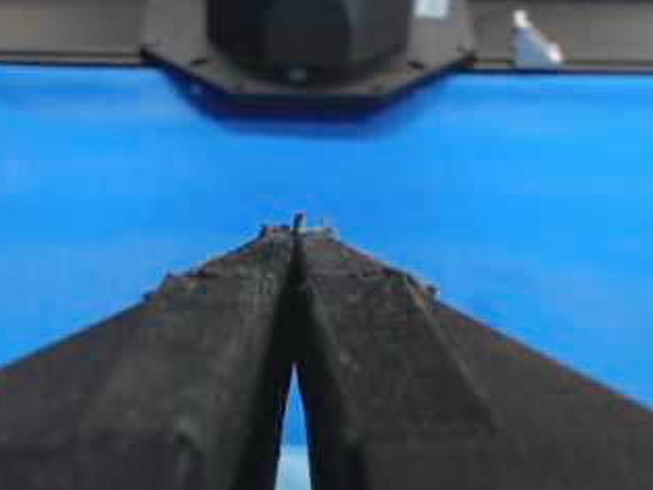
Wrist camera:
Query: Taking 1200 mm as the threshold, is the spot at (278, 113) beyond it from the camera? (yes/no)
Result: no
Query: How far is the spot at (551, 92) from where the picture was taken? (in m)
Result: I'd say 0.823 m.
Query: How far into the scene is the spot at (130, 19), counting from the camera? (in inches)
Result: About 34.6 in.
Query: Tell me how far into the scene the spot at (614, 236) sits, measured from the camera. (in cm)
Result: Roughly 68.6 cm from the viewpoint.
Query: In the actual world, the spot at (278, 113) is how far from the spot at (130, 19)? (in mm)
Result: roughly 162 mm
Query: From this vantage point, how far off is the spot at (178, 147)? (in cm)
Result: 75.4 cm, roughly.
